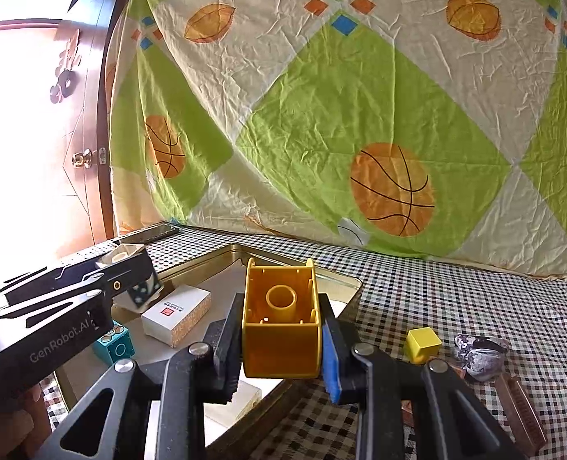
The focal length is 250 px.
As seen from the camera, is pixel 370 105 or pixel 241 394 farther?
pixel 370 105

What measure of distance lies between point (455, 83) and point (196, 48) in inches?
20.96

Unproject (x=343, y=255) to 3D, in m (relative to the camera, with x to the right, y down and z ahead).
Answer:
(0.108, 0.046, 0.444)

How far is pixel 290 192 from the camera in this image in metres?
0.482

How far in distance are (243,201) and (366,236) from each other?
260mm

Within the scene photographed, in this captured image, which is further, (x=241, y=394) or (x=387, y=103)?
(x=387, y=103)

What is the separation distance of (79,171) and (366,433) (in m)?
1.010

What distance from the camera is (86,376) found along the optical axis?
0.476 feet

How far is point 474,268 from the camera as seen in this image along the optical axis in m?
0.376

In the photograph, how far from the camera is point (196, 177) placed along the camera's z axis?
0.544 m

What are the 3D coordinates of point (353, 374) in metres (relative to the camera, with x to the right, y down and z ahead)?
(0.022, 0.044, 0.066)

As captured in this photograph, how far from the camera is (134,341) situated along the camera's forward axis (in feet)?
0.675

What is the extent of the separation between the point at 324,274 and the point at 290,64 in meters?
0.370

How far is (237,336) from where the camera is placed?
86 mm

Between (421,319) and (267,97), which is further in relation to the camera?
(267,97)

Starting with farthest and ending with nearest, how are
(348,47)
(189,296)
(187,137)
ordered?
1. (187,137)
2. (348,47)
3. (189,296)

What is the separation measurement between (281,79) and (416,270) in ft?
1.372

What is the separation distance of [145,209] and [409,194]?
26.38 inches

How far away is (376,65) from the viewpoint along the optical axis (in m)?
0.342

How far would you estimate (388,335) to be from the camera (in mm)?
244

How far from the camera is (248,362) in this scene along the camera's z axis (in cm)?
9.3

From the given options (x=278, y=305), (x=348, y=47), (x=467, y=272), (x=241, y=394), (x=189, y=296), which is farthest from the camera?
(x=467, y=272)

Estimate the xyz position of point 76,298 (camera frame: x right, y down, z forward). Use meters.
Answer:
(-0.088, 0.029, 0.078)
